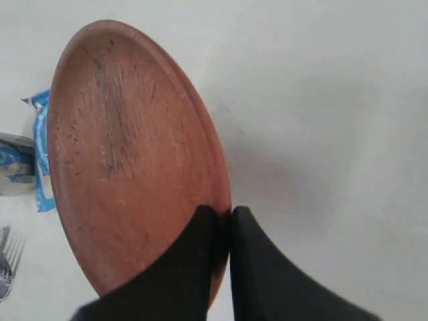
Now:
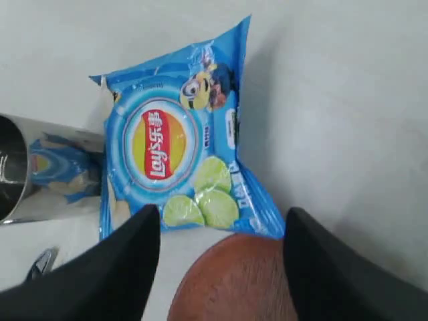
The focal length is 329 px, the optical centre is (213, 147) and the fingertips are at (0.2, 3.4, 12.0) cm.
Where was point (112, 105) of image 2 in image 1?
[36, 115]
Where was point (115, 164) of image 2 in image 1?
[40, 152]
